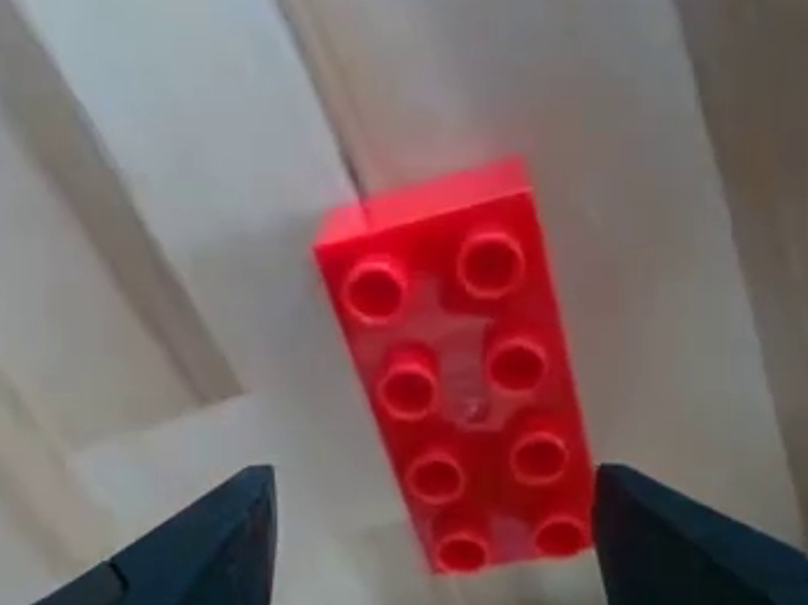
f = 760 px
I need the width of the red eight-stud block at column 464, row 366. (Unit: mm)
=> 30 millimeters
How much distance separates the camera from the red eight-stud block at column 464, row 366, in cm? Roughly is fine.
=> 11 centimeters.
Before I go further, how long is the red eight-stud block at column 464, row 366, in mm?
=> Around 63 millimeters long.
